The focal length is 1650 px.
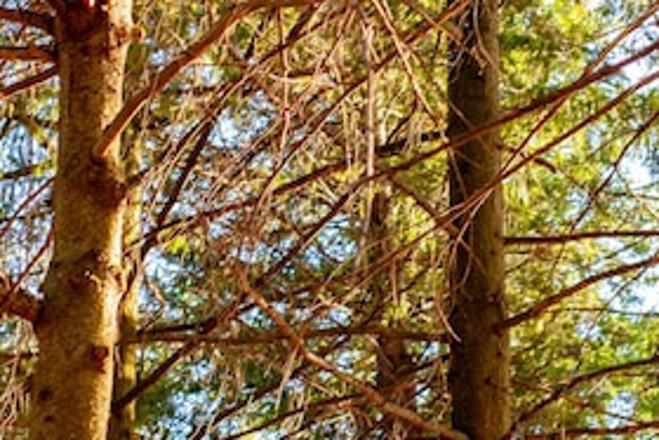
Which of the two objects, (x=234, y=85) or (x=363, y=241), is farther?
(x=234, y=85)

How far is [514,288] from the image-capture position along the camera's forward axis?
8.69 meters

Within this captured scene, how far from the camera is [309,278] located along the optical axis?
220 inches

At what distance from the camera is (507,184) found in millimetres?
6761

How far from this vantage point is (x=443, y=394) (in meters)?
6.60

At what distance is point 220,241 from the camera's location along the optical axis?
4211 millimetres

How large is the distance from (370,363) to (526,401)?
2.94 feet

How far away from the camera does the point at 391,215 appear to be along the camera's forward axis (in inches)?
255

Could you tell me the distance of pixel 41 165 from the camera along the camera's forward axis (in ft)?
23.4

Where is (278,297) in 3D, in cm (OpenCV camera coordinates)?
(-16, 25, 534)

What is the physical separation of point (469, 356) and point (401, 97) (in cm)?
100

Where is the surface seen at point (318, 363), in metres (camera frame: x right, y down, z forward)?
(-0.03, 0.37, 4.28)

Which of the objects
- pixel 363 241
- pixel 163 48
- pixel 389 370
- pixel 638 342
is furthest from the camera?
pixel 638 342

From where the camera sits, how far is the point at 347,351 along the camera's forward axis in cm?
881

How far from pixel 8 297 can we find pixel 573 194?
5573mm

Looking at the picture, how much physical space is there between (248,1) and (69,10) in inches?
41.9

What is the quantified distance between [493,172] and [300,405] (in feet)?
5.85

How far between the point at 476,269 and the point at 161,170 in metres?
2.29

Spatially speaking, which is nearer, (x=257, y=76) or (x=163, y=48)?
(x=257, y=76)

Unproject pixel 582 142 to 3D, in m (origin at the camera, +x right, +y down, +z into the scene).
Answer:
(1.39, -0.43, 8.96)

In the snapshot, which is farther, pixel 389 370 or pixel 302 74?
pixel 389 370

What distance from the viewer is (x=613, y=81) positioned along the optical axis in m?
8.51

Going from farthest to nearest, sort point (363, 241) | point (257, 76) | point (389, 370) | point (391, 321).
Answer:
point (389, 370), point (391, 321), point (257, 76), point (363, 241)
